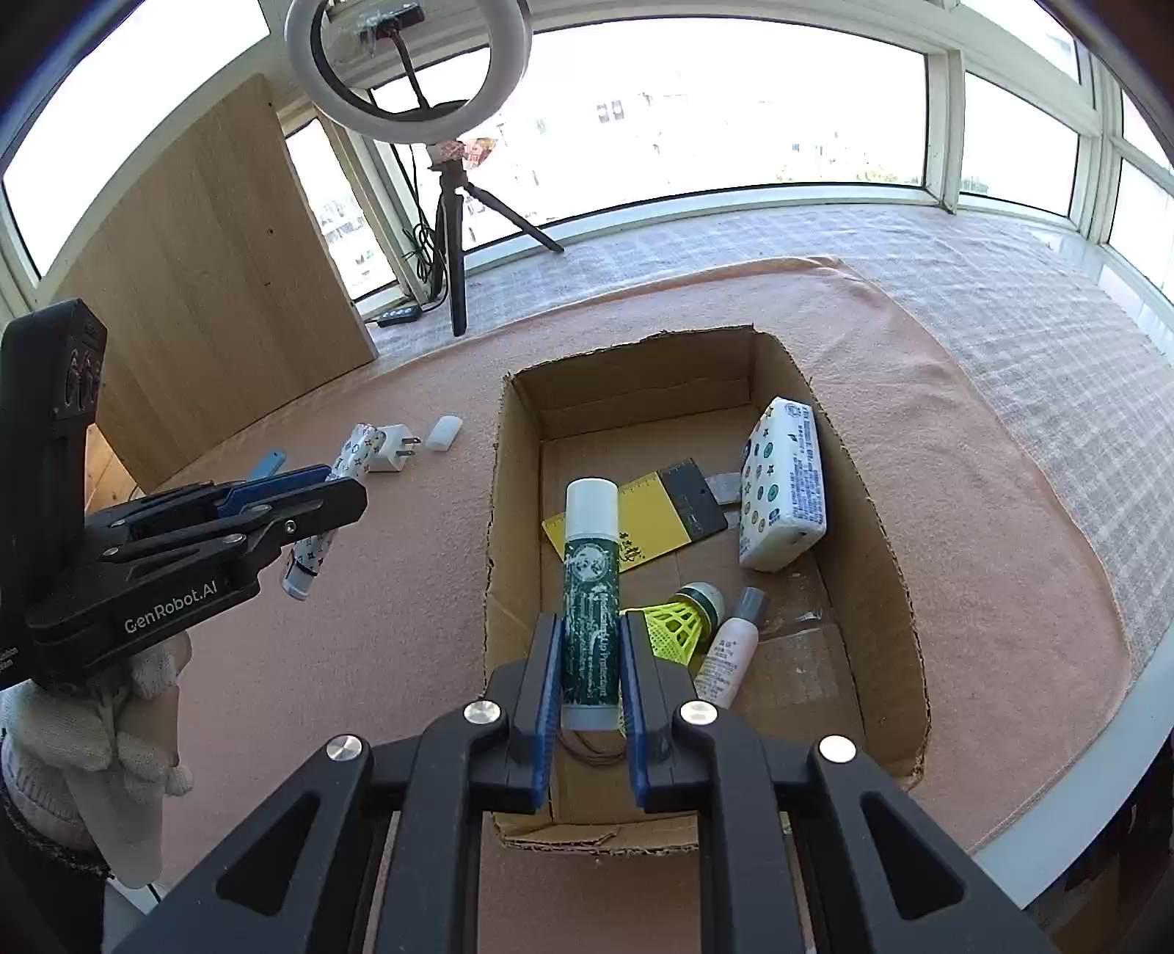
**Question:** For a viewer looking at a mirror reflection of this photo, which item sits on the left-hand side, the white cap at pixel x=592, y=509 or the lighter?
**Answer:** the white cap

**Question:** Which of the yellow shuttlecock or the lighter survives longer if the picture is cropped downward from its top?
**Answer:** the yellow shuttlecock

**Question:** Of the white cap at pixel x=592, y=509 or the lighter, which one would someone be wrong to call the one on the left in this photo?
**Answer:** the white cap

**Question:** To tow the spotted tissue pack closer to the centre of the photo, which side of it should the rope be tied to, right or left?
**Answer:** left

